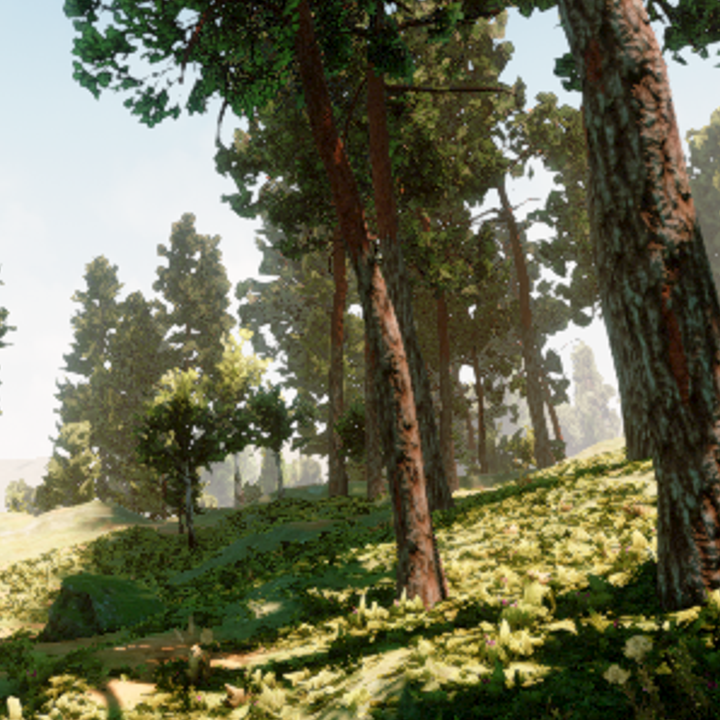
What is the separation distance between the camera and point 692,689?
642 centimetres

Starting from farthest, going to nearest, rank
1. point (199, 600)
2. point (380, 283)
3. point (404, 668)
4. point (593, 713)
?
point (199, 600)
point (380, 283)
point (404, 668)
point (593, 713)

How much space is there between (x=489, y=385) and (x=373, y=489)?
94.9 feet

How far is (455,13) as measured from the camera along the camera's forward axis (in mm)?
17196

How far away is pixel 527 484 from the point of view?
1865 cm

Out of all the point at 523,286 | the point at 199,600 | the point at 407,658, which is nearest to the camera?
the point at 407,658

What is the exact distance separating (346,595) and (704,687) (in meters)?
7.65

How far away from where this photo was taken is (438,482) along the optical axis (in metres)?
23.4

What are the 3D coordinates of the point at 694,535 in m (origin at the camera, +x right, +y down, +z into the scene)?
(3.74, 1.98, 9.57)

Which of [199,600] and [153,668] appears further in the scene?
[199,600]

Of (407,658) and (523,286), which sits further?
(523,286)

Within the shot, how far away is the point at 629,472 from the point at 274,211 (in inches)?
918

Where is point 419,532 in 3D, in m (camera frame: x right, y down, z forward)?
(0.83, 2.67, 12.44)

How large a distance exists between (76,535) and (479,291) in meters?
32.8

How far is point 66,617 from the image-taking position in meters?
18.0

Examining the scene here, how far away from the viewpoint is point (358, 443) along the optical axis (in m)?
37.4

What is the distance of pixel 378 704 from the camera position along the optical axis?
8828mm

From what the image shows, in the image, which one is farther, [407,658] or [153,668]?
[153,668]

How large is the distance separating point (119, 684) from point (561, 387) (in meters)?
60.5

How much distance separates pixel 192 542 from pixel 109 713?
2241 centimetres

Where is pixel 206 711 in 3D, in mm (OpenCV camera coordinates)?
(-2055, 4549, 10086)

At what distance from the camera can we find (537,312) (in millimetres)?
70383

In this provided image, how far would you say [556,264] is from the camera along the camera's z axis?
54.3m
